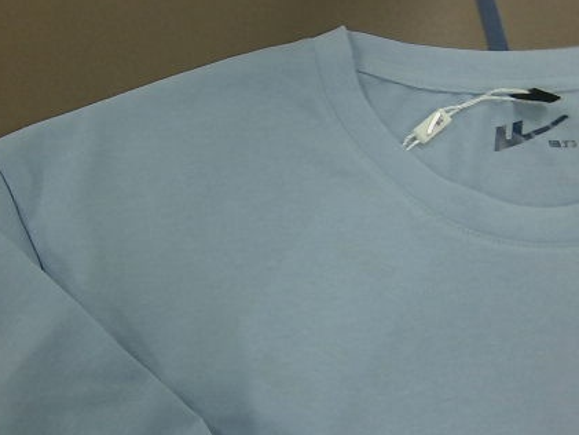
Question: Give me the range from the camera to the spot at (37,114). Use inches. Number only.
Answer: 10.5

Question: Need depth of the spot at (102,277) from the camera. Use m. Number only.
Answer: 0.244

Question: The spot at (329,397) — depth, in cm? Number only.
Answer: 23.7

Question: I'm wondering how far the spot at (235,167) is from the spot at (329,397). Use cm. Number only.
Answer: 10.0

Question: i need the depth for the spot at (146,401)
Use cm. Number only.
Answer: 22.7

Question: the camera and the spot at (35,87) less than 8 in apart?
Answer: Nope

